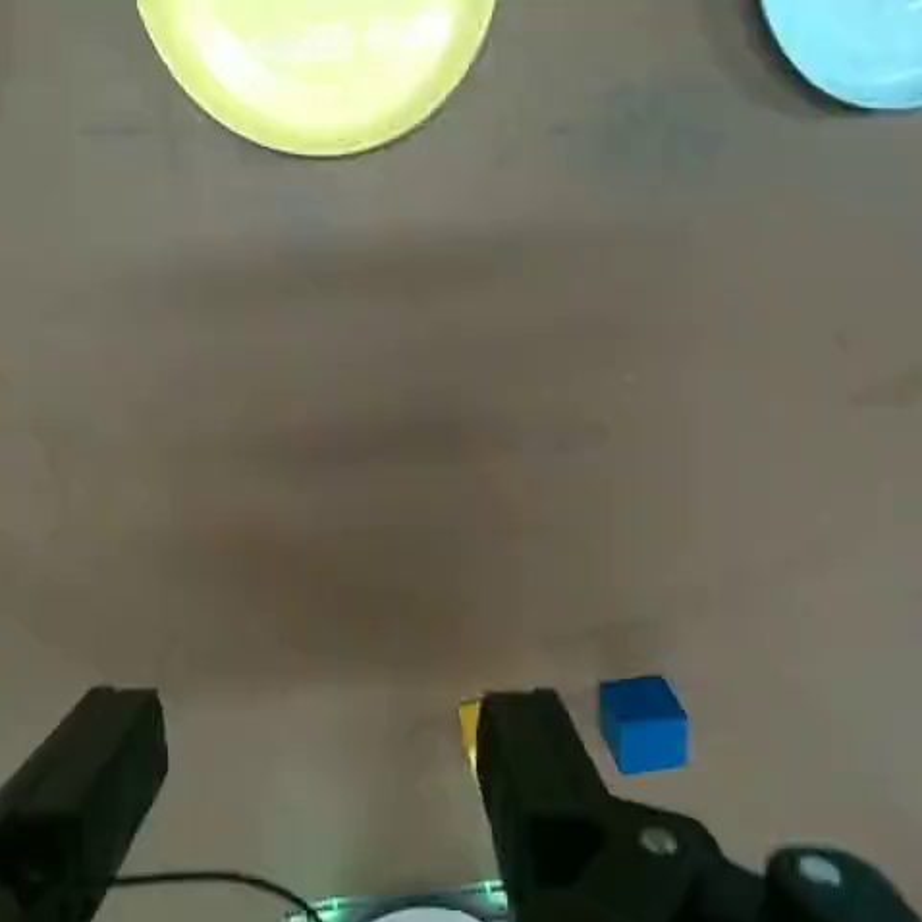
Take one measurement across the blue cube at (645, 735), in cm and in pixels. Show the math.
Real size ≈ 6.7 cm
Endpoints: (638, 677), (650, 771)
Apparent size = √((650 - 638)² + (771 - 677)²) = 95 px
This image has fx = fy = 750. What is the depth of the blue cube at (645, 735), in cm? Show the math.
Depth = focal length · real size / apparent size = 750 · 6.7 / 95 = 52.9 cm
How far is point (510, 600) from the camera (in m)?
0.540
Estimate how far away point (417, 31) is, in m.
0.391
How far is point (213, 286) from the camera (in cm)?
44.1
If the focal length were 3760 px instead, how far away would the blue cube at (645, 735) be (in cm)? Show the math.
Depth = focal length · real size / apparent size = 3760 · 6.7 / 95 = 265.2 cm
